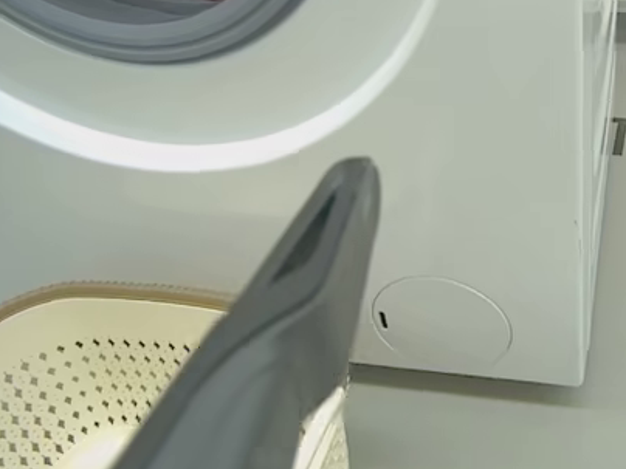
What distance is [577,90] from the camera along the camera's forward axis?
39.3cm

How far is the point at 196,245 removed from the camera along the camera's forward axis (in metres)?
0.573

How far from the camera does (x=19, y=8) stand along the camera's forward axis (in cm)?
51.5

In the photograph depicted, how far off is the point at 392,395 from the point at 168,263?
0.199 m

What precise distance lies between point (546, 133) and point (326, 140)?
13.5 centimetres

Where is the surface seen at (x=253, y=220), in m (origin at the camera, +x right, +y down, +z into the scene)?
(-0.039, -0.010, 0.536)

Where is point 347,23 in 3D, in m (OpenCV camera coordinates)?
(0.019, -0.122, 0.436)

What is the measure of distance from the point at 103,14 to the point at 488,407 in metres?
0.390

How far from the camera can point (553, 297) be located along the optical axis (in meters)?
0.497

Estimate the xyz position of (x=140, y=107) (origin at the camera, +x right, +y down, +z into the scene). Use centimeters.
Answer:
(-11.0, -8.4, 52.9)

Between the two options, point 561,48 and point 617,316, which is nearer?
point 561,48

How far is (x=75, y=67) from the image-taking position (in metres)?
0.529

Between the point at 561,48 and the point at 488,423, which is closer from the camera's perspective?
the point at 561,48

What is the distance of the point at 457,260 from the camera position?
504 millimetres

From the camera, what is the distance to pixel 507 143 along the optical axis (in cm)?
43.0

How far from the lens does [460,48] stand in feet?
1.317

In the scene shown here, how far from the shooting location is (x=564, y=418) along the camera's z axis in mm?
560

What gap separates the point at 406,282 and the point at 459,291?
0.123ft

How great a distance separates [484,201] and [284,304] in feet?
1.291

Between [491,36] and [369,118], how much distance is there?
0.306ft
